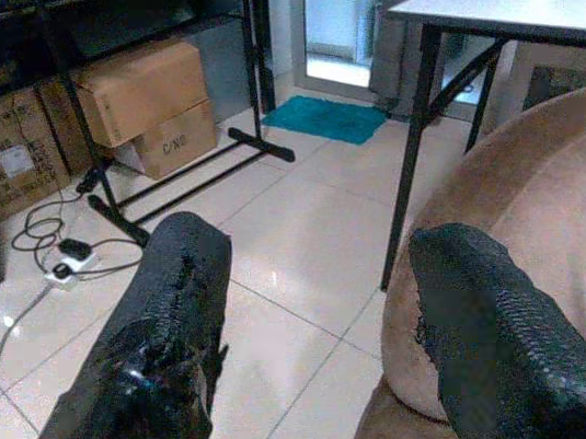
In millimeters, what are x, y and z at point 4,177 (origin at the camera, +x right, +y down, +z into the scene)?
(-925, -134, 1406)

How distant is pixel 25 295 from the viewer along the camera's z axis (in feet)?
3.996

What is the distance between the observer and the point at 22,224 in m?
1.436

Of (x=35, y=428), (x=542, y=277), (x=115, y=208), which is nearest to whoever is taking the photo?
(x=542, y=277)

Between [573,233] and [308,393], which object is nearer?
[573,233]

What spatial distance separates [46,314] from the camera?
45.77 inches

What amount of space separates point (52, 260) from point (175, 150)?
0.540 meters

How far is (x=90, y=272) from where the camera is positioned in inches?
49.60

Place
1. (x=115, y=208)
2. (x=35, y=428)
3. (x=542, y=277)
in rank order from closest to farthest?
(x=542, y=277)
(x=35, y=428)
(x=115, y=208)

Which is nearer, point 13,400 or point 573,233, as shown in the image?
point 573,233

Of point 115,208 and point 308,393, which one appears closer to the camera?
point 308,393

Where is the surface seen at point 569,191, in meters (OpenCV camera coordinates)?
(0.273, -0.029, 0.443)

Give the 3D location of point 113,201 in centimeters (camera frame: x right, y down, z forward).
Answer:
(-55.4, -5.5, 136.3)

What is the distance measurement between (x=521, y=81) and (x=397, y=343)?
3.334 ft

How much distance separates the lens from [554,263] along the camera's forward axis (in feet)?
1.443

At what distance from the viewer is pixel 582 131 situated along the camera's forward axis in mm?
464

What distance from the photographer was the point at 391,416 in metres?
0.557

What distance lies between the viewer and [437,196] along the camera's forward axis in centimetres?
48.2

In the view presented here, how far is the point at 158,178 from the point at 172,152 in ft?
0.348

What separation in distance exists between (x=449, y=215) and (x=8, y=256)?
1.349 m

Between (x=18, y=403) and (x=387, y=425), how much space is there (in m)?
0.856

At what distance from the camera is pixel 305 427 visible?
0.914 m

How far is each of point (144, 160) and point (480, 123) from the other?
109.5 centimetres
